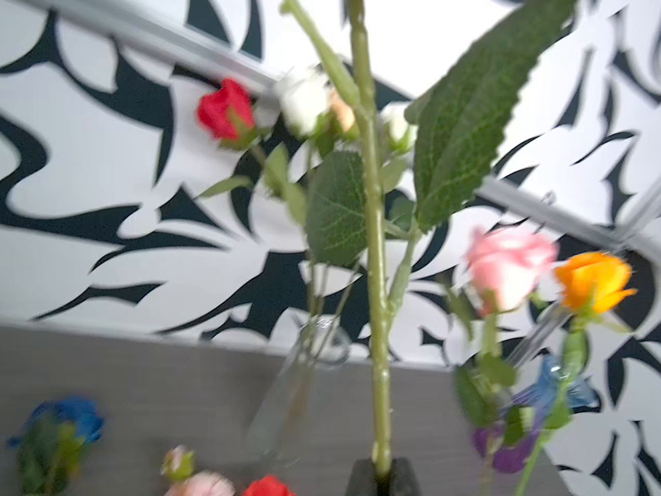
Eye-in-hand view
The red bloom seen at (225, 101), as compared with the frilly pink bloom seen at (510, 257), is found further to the left in the image.
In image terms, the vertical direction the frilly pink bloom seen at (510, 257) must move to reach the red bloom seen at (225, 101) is up.
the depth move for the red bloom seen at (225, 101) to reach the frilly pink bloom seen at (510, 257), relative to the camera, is closer
